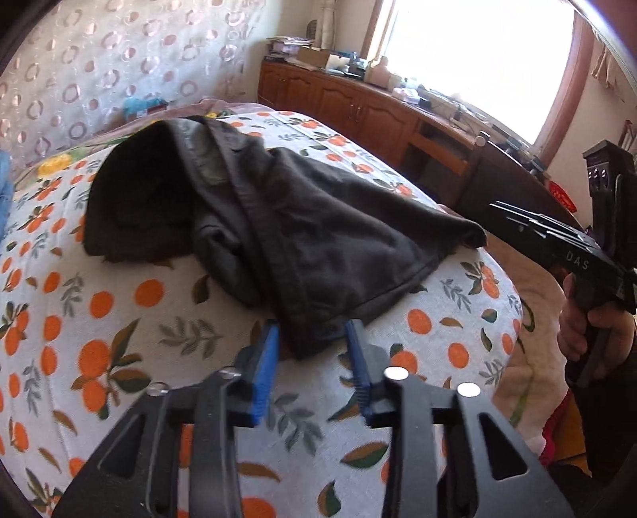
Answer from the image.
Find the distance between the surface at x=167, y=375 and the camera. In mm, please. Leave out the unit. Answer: 106
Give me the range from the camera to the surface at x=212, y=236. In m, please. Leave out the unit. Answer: 0.128
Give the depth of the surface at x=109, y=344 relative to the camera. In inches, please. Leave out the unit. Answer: 4.1
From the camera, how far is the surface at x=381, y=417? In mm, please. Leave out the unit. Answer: 65
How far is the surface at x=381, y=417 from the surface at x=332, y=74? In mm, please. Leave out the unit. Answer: 1756
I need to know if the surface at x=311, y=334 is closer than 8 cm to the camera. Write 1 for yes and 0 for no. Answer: 0
